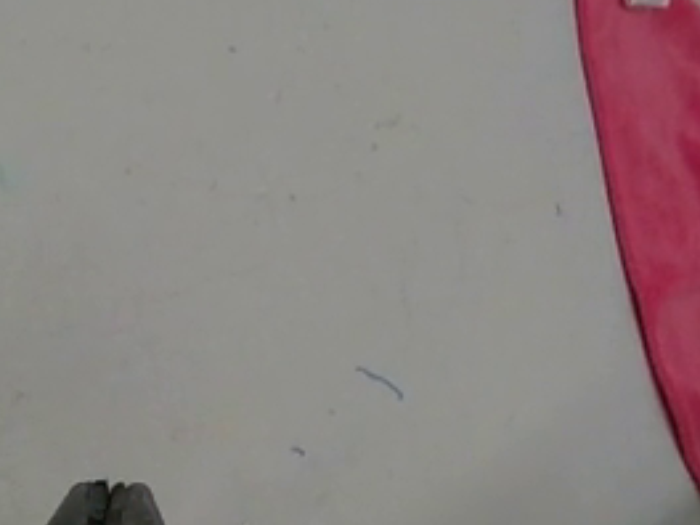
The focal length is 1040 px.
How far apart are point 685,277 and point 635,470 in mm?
95

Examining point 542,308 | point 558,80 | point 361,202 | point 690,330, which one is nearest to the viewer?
point 361,202

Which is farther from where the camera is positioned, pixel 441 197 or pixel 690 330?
pixel 690 330

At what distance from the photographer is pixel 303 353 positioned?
31.6cm

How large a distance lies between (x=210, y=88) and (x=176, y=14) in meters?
0.023

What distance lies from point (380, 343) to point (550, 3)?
0.190 m

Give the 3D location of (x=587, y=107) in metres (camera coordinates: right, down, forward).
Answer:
(0.099, -0.065, 0.469)

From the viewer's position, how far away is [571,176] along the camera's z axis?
45.1 cm

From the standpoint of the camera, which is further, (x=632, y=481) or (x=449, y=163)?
(x=632, y=481)

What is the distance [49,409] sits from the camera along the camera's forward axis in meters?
0.245

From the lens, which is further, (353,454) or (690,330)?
(690,330)

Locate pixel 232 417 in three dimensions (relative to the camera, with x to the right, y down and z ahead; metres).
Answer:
(-0.034, 0.044, 0.290)

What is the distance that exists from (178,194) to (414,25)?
136 mm

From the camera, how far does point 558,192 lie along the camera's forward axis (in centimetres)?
44.2

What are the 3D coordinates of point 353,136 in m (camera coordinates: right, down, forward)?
(0.000, -0.041, 0.348)

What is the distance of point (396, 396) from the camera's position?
1.137ft

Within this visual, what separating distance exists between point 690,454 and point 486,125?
18.9cm

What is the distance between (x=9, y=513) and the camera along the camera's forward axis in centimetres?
23.2

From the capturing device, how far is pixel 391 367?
0.346m

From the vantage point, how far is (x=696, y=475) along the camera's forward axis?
49.5 centimetres

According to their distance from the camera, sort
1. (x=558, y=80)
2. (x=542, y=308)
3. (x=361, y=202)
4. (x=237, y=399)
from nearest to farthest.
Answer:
(x=237, y=399), (x=361, y=202), (x=542, y=308), (x=558, y=80)

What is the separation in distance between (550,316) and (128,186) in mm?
207

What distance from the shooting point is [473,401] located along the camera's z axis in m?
0.378
